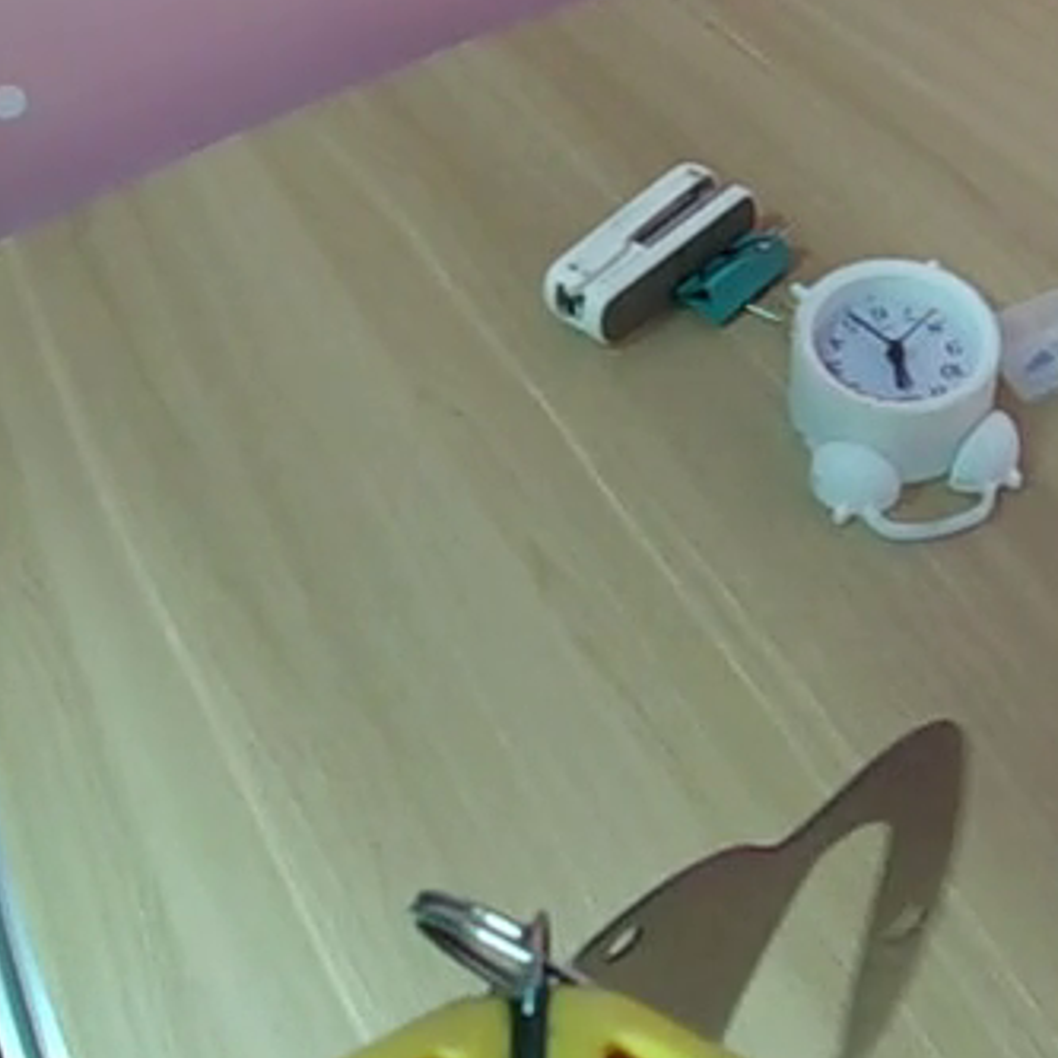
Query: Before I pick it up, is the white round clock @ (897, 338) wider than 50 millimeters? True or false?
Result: True
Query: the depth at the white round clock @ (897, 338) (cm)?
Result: ~52.7 centimeters
